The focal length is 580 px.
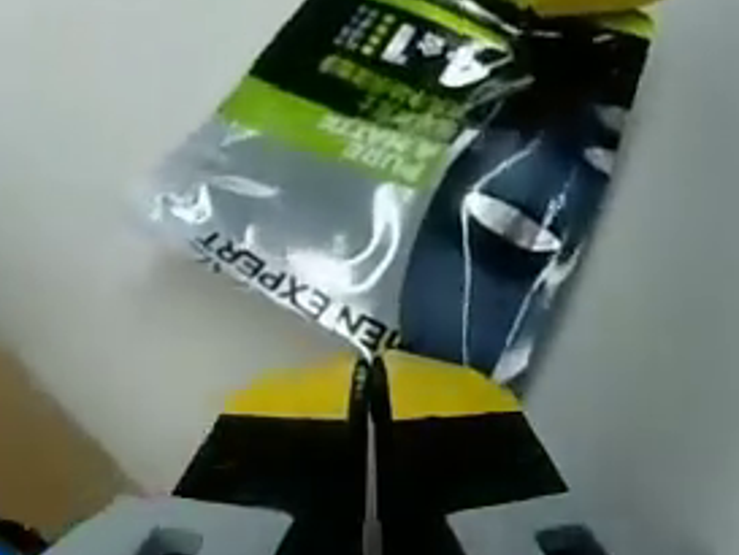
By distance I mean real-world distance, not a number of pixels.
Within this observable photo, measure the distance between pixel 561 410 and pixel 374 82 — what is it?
11.8 centimetres

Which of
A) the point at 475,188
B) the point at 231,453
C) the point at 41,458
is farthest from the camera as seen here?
the point at 475,188

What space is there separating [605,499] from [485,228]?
0.097 m

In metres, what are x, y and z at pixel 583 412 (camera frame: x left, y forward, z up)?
(-0.066, 0.171, -0.046)

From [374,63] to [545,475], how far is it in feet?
0.448

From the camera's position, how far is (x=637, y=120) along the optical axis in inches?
7.99

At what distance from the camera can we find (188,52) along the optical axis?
0.660ft

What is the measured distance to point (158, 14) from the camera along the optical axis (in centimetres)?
20.5

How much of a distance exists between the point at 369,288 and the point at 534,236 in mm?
47

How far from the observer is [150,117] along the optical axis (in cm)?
19.2

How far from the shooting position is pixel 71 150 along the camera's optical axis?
0.611 feet

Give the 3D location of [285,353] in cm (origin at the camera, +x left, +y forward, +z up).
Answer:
(2.5, 17.3, -2.4)

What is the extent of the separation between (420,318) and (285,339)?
4.6 cm

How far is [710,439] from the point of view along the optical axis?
6.64 inches

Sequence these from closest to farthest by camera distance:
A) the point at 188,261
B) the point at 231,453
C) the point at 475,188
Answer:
the point at 231,453, the point at 475,188, the point at 188,261

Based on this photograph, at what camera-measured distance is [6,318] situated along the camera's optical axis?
0.168 m

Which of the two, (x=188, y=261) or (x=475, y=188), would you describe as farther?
(x=188, y=261)

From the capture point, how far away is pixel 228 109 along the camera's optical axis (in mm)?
169

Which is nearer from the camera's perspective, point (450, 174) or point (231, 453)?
point (231, 453)

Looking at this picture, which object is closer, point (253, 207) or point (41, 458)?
point (41, 458)

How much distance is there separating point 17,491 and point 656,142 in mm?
229

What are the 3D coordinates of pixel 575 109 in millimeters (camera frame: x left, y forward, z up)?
(-63, 162, 48)

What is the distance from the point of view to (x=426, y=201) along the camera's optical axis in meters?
0.156
